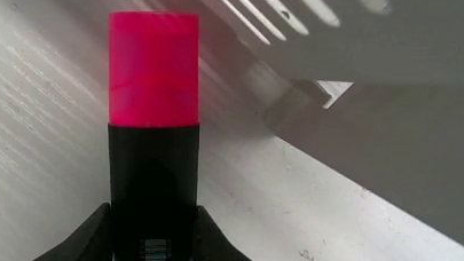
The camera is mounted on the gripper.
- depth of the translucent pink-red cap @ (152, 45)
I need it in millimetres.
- 120 mm
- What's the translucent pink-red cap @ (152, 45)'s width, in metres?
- 0.025 m
